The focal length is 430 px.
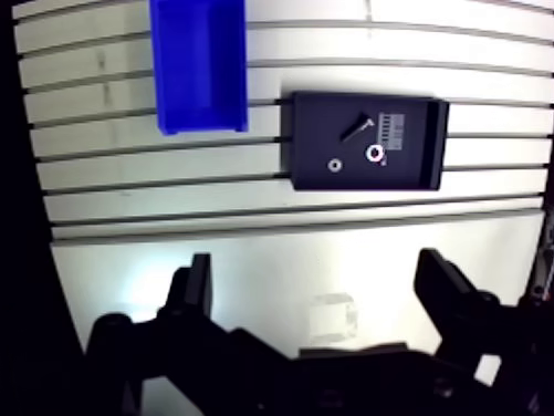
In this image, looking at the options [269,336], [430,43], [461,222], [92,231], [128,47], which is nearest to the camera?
[128,47]

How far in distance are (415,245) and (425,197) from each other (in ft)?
0.241

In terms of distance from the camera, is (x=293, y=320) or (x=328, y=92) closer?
(x=328, y=92)

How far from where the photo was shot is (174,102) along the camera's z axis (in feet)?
1.675

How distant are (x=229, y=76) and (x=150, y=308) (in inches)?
14.21

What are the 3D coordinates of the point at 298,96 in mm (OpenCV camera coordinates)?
(27, -137, 512)

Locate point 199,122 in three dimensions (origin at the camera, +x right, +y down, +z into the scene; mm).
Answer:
(-93, -104, 501)

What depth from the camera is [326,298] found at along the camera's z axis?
2.092 ft

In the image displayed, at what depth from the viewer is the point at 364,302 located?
0.649 meters

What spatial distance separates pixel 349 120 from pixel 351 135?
0.020m

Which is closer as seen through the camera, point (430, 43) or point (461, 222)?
point (430, 43)

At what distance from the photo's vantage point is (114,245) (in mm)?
573

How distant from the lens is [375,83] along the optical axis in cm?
53.2

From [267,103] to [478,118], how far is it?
310 mm

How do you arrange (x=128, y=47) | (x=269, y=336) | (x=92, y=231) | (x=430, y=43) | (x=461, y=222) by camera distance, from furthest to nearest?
(x=269, y=336) > (x=461, y=222) > (x=92, y=231) > (x=430, y=43) > (x=128, y=47)

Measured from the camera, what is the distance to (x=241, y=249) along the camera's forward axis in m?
0.595

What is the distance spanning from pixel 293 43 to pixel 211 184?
21.4 centimetres

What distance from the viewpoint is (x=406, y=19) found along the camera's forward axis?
0.502 metres

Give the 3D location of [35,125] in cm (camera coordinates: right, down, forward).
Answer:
(-33.2, -11.6, 51.2)

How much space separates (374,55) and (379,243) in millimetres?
268

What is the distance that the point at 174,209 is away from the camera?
0.573m

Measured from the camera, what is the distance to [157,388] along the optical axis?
2.252 ft

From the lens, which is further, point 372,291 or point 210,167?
point 372,291
